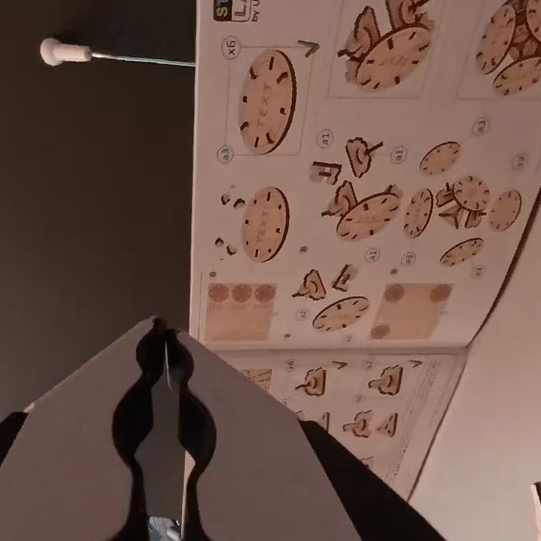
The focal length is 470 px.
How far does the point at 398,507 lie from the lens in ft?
0.25

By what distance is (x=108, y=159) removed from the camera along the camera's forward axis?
9.65 inches

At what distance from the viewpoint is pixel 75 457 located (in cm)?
7.5

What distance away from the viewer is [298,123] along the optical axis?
237 millimetres

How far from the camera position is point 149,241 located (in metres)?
0.27

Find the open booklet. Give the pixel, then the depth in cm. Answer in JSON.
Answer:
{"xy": [400, 159], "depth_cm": 25.4}

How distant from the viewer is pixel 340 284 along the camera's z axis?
271 mm
